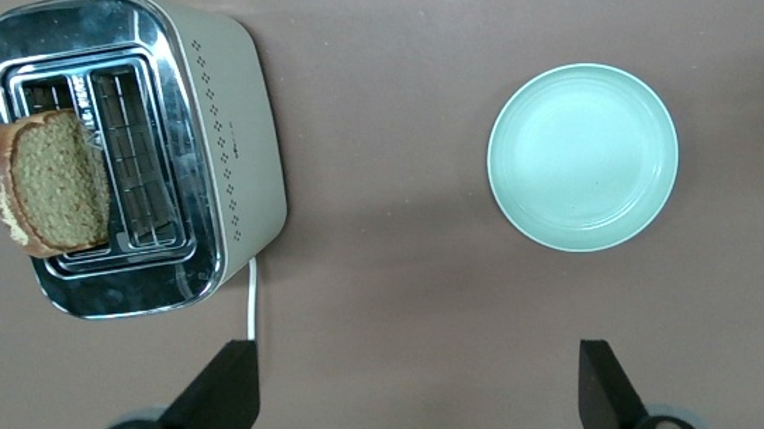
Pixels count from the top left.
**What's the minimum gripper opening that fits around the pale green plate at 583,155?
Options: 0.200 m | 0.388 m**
0.200 m

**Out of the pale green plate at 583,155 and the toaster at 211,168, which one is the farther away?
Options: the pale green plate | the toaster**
the pale green plate

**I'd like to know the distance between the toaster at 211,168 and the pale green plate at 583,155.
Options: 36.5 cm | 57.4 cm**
36.5 cm

